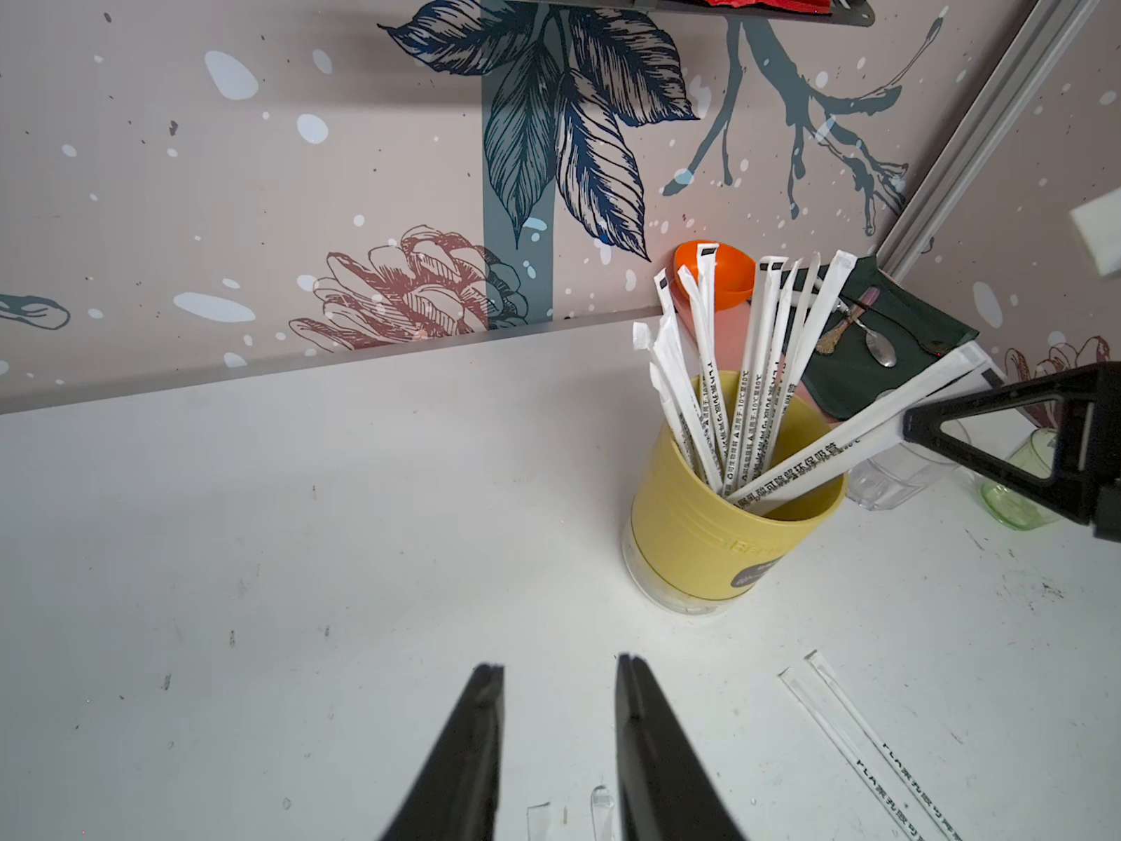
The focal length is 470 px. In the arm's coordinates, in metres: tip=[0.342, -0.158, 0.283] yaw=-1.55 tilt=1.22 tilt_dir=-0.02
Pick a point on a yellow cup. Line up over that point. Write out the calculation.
Yellow cup: at (698, 550)
Where the gripper would land: (510, 814)
Offset right in the picture ≈ 0.109 m
Offset up in the picture ≈ 0.119 m
Picture right, in the arm's axes = (cos(yaw), sin(yaw)) = (cos(-1.55), sin(-1.55)) = (0.021, -1.000)
Picture up, in the arm's axes = (-sin(yaw), cos(yaw)) = (1.000, 0.021)
Move = offset right * picture right + offset up * picture up = 0.109 * (0.021, -1.000) + 0.119 * (1.000, 0.021) = (0.121, -0.107) m
Goal = tip + move = (0.342, -0.158) + (0.121, -0.107) = (0.463, -0.265) m
Length of the move = sqrt(0.121^2 + (-0.107)^2) = 0.162 m
Lined up before moving (within 0.02 m)? 0.162 >= 0.02, so no
